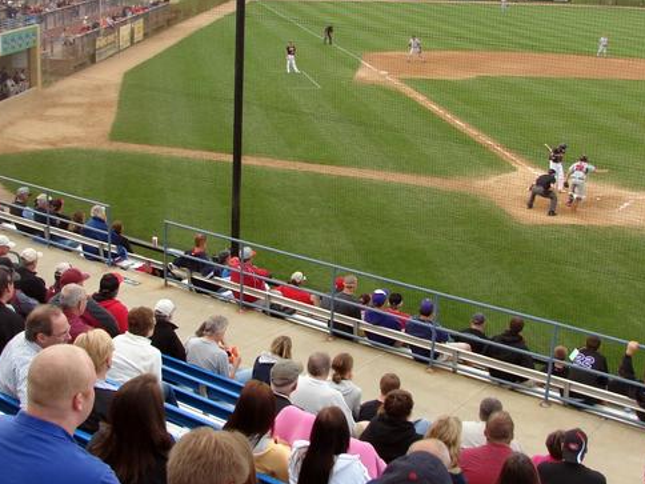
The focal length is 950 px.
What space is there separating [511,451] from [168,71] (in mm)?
30782

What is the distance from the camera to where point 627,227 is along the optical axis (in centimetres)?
1933

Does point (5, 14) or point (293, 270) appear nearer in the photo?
point (293, 270)

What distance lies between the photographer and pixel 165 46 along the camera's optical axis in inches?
1594

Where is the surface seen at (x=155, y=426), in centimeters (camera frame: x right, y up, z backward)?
(-72, -79, -405)

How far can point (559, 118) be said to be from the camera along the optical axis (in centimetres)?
2911

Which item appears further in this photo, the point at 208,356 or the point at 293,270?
the point at 293,270

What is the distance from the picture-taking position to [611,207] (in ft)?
67.7

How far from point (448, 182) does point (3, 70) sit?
17.5m

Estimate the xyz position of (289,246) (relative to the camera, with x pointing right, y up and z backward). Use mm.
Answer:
(-596, -73, -17225)

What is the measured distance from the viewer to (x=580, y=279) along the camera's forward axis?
53.5 ft

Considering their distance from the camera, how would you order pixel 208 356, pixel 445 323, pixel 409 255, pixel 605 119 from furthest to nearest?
pixel 605 119, pixel 409 255, pixel 445 323, pixel 208 356

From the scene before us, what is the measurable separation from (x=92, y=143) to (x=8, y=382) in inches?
810

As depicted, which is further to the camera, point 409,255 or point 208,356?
point 409,255

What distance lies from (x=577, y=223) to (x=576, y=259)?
7.65 ft

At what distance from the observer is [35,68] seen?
107 ft

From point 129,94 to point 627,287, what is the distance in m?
20.1

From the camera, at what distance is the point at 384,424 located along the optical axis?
6044 millimetres

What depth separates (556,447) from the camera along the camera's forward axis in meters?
6.11

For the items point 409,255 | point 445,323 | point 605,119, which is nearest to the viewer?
point 445,323

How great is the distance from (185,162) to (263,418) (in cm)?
1901

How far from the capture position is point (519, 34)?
46.8 meters

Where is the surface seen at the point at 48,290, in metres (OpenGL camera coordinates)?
(-2.85, -0.50, -9.73)
